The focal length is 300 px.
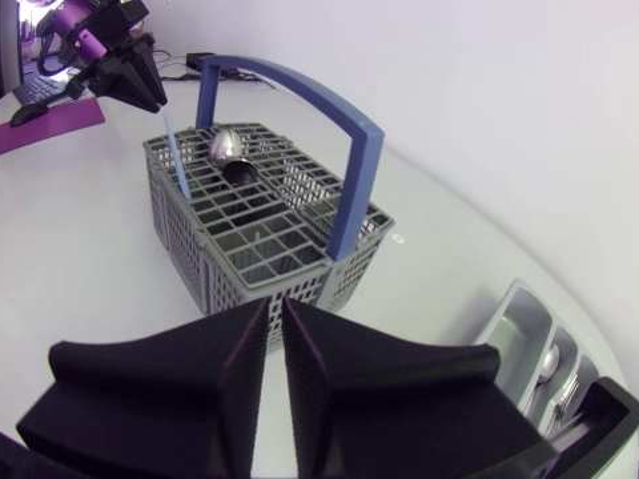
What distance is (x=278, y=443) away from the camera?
203mm

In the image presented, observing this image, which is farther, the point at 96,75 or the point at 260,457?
the point at 96,75

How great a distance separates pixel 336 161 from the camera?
57.9 centimetres

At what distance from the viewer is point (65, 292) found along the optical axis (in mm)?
233

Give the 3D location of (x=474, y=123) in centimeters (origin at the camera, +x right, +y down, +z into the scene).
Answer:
(32.8, -23.2, 53.5)

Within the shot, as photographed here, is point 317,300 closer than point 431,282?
Yes

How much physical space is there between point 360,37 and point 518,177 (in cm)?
49.6

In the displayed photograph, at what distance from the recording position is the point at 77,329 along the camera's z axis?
21.3 cm

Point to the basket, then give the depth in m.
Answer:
(253,220), 0.222 m

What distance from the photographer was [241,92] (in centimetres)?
81.6

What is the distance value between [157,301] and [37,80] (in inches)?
47.52

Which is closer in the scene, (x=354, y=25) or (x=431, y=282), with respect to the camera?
(x=431, y=282)

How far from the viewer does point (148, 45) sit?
0.926 ft

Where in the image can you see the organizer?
[538, 351]

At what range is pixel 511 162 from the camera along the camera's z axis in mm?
505

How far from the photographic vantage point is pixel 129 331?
0.233 meters

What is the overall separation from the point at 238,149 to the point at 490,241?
1.568 feet

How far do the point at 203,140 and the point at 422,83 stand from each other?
0.522 m

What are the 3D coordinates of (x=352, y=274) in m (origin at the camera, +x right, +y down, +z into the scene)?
(0.028, 0.030, 0.258)
